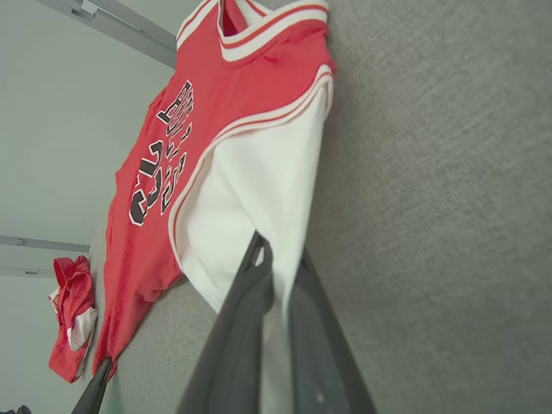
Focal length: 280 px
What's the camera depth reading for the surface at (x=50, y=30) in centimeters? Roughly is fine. 53 cm
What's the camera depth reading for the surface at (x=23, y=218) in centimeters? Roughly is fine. 99 cm
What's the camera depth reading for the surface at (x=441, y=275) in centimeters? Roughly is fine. 10 cm
